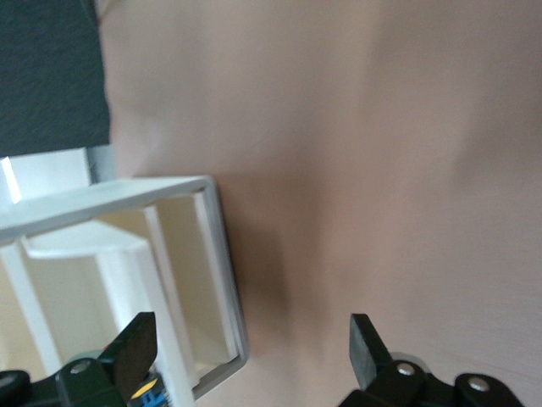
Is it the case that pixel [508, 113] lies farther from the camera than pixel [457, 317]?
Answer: No.
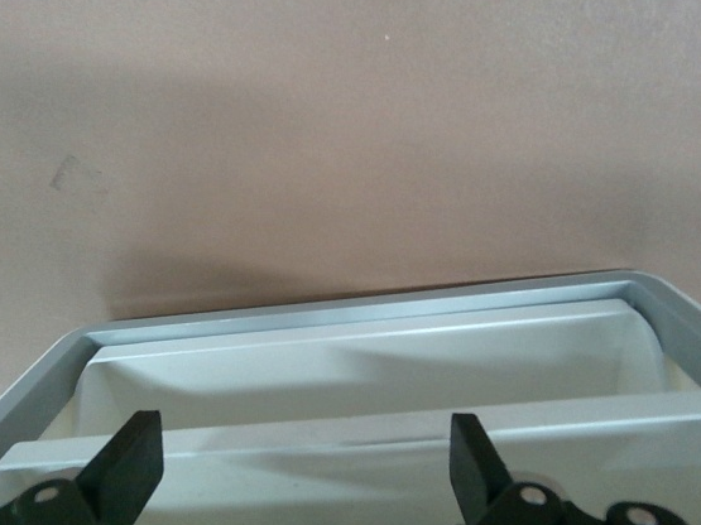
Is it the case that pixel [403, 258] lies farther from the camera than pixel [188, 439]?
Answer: Yes.
